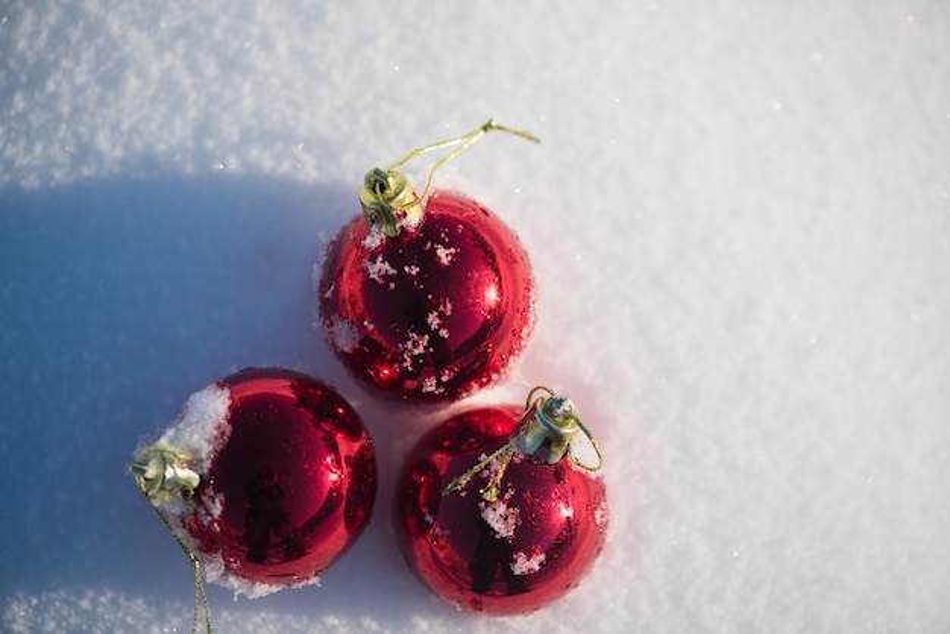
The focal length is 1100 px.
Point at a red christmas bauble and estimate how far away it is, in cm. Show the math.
Location: (267, 478)
Edges: (243, 372), (292, 584)
Apparent span = √((292 - 243)² + (584 - 372)²) = 218 px
Actual span ≈ 6.0 cm
Depth = focal length · actual span / apparent span = 1100 · 6.0 / 218 = 30.3 cm
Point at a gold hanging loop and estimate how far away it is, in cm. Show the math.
Location: (398, 188)
Edges: (364, 216), (501, 125)
Apparent span = √((501 - 364)² + (216 - 125)²) = 164 px
Actual span ≈ 4.3 cm
Depth = focal length · actual span / apparent span = 1100 · 4.3 / 164 = 28.8 cm
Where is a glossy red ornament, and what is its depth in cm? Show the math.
Location: (425, 291)
Edges: (368, 176), (474, 389)
Apparent span = √((474 - 368)² + (389 - 176)²) = 238 px
Actual span ≈ 6.6 cm
Depth = focal length · actual span / apparent span = 1100 · 6.6 / 238 = 30.5 cm
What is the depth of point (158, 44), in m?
0.368
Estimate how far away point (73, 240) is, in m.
0.358
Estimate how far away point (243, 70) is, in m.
0.366
